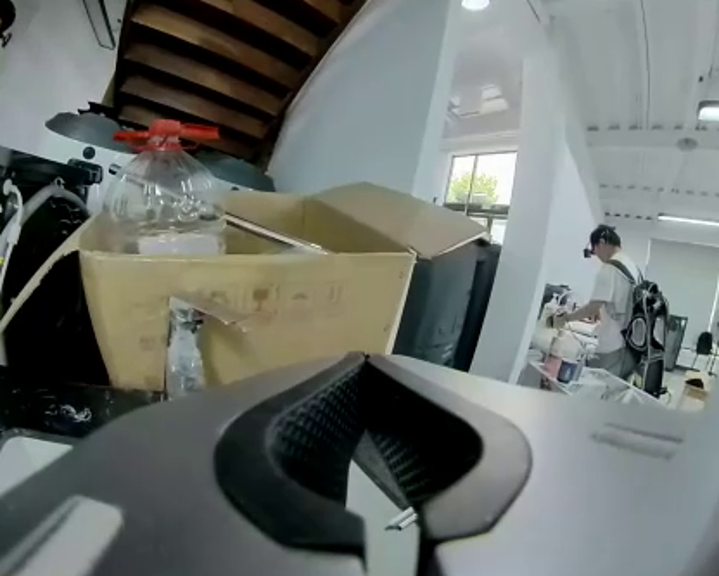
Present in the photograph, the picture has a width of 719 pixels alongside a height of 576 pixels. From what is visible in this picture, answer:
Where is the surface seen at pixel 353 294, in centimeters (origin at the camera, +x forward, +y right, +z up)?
(45.4, -1.0, -1.2)

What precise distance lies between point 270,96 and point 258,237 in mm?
1543

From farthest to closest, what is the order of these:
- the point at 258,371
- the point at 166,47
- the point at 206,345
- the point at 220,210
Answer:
the point at 166,47 > the point at 220,210 > the point at 258,371 > the point at 206,345

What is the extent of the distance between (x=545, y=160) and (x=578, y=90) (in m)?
1.336

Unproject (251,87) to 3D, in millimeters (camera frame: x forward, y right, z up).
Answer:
(1381, -765, 1352)

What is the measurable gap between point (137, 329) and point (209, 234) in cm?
23.4

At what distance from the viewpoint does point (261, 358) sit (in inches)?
16.54

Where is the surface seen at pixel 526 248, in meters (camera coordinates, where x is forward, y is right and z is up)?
(1.234, 0.885, 0.182)

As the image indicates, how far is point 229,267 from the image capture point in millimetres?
332

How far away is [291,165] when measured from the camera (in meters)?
1.639

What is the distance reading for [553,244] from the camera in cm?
124.9

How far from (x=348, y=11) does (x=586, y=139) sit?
8.911 ft

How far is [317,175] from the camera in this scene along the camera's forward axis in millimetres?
1317

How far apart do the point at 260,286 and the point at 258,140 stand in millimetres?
1955

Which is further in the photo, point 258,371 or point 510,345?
point 510,345

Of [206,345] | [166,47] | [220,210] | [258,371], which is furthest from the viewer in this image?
[166,47]

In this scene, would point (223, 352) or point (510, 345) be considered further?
point (510, 345)

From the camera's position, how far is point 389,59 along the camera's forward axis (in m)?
0.916

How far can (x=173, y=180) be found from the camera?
381mm

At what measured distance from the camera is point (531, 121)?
3.807ft

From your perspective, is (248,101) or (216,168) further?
(248,101)

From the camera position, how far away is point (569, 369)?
2.907 ft

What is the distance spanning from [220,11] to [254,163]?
3.973ft
